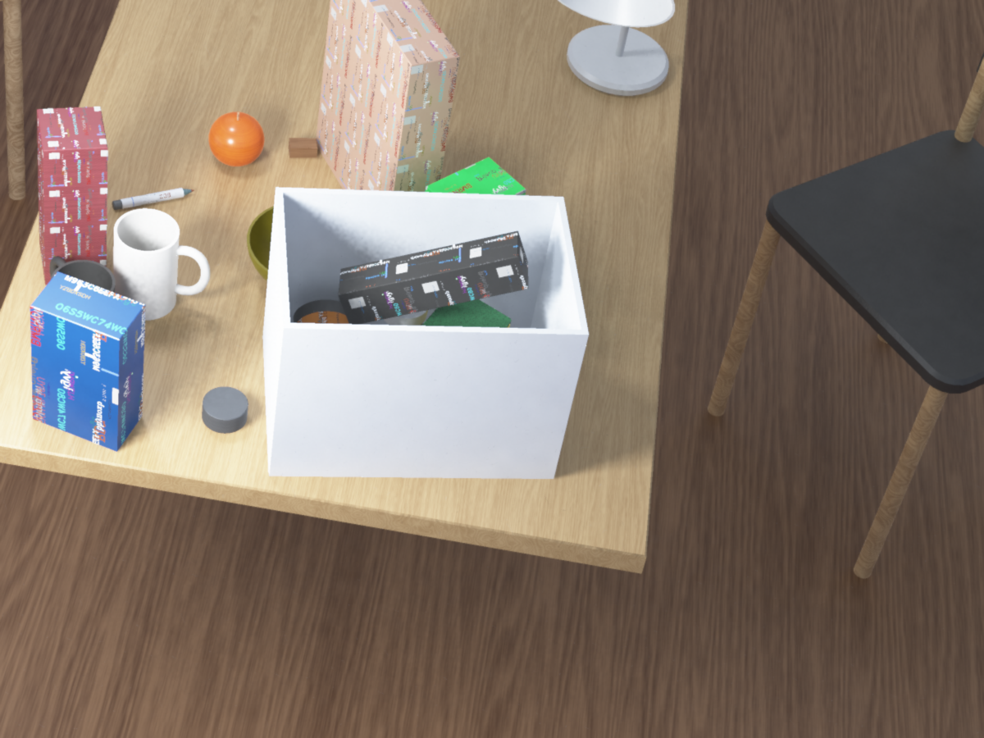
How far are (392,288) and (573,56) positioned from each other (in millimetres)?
676

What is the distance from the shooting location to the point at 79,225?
2.330 meters

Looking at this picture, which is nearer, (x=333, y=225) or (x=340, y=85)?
(x=333, y=225)

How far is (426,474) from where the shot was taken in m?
2.265

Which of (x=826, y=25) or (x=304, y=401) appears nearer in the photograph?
(x=304, y=401)

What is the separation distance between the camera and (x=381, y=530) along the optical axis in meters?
3.322

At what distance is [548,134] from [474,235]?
428 mm

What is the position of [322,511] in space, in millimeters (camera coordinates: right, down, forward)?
(-175, 147, 2240)

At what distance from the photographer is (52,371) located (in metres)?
2.185

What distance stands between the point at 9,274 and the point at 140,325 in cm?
149.8

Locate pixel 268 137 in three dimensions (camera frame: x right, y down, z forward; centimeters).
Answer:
(-26.8, -27.8, 260.3)

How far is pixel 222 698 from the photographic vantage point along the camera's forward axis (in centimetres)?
307.4

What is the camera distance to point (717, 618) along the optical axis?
129.70 inches

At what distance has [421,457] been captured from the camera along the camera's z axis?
2.245 m

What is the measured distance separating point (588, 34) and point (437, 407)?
31.12 inches

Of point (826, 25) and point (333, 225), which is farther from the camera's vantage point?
point (826, 25)

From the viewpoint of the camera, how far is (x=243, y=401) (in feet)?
7.469
